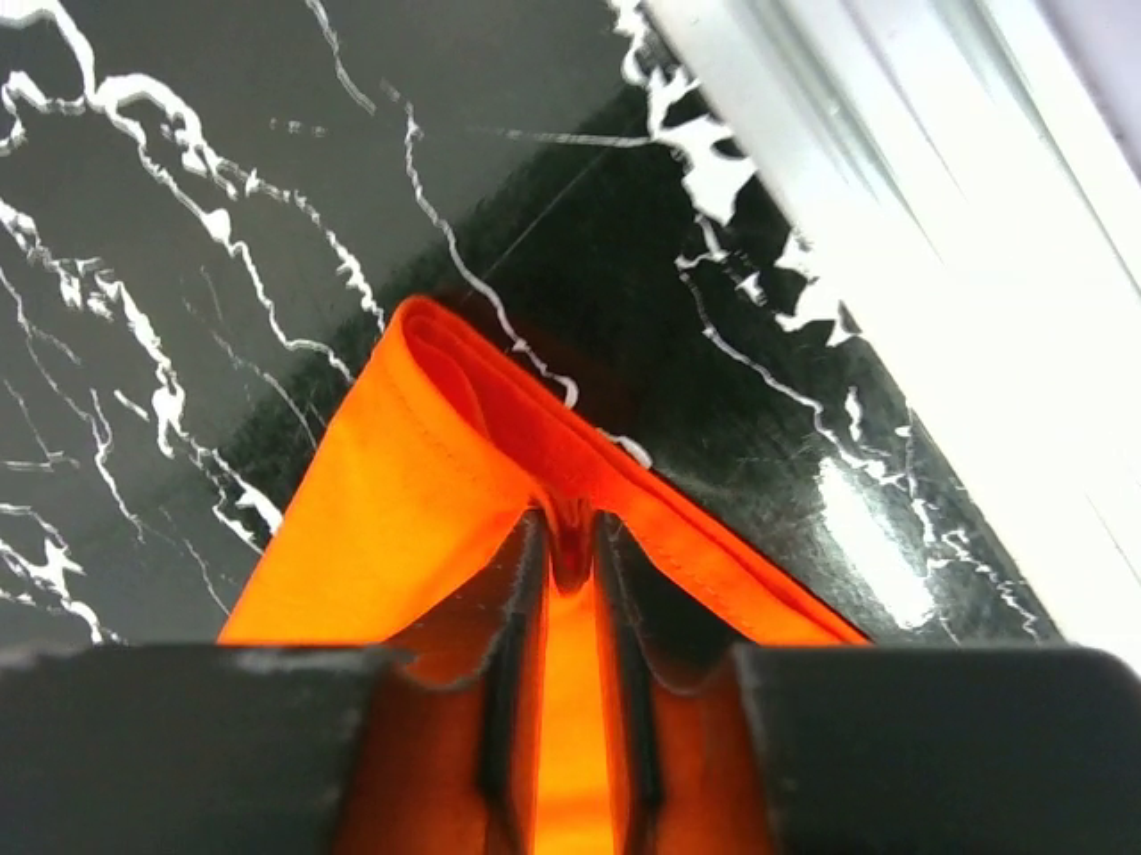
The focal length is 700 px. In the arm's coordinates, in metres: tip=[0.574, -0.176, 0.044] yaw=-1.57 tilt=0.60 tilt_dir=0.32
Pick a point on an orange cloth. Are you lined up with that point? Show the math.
Orange cloth: at (450, 440)
Going straight down, the gripper lands at: (585, 495)
Offset right in the image ≈ -0.032 m
Offset up in the image ≈ 0.012 m
Image right, in the arm's axes = (cos(yaw), sin(yaw)) = (cos(-1.57), sin(-1.57)) = (0.001, -1.000)
Image up, in the arm's axes = (-sin(yaw), cos(yaw)) = (1.000, 0.001)
Move = offset right * image right + offset up * image up = -0.032 * (0.001, -1.000) + 0.012 * (1.000, 0.001) = (0.012, 0.032) m
Goal = tip + move = (0.574, -0.176) + (0.012, 0.032) = (0.586, -0.144) m
Distance to move = sqrt(0.012^2 + 0.032^2) = 0.034 m
Lined up (within 0.02 m)? 0.034 >= 0.02, so no
